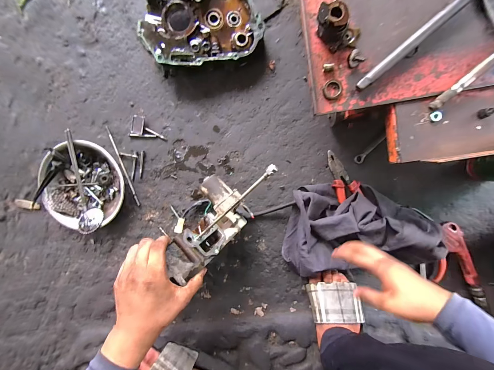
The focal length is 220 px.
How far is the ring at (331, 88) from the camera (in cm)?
31.2
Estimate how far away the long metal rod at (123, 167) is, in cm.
53.1
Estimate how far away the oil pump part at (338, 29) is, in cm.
29.0
